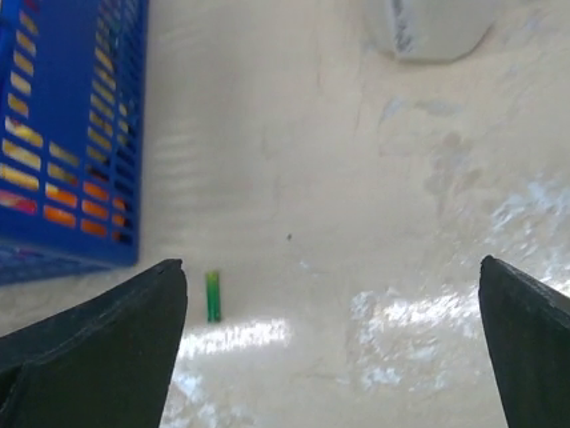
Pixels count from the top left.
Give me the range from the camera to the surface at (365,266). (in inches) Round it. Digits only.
17
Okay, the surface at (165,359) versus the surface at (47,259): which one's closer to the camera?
surface at (165,359)
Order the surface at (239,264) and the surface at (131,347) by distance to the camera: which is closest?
surface at (131,347)
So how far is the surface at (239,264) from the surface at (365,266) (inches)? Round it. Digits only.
4
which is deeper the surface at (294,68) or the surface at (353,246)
surface at (294,68)
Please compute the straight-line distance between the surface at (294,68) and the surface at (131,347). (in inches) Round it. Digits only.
17
